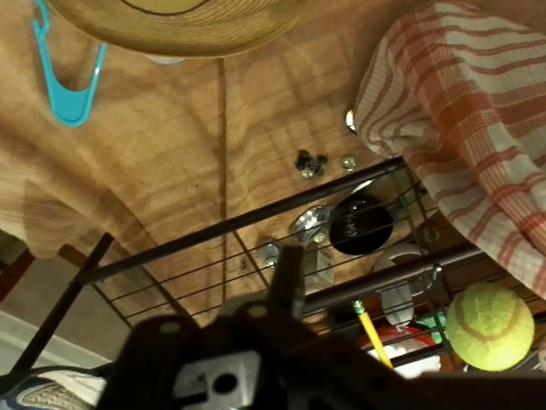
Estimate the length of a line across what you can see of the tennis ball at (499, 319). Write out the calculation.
True size ≈ 6.2 cm
Endpoints: (454, 352), (524, 302)
Size in pixels = √((524 - 454)² + (352 - 302)²) = 86 px
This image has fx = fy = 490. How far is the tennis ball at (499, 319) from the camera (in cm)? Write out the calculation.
Depth = focal length × true size / size in pixels = 490 × 6.2 / 86 = 35.3 cm
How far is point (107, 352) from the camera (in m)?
1.906
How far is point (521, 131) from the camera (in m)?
0.384
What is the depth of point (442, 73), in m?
0.433
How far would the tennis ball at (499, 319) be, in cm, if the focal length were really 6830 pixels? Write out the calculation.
Depth = focal length × true size / size in pixels = 6830 × 6.2 / 86 = 492.4 cm
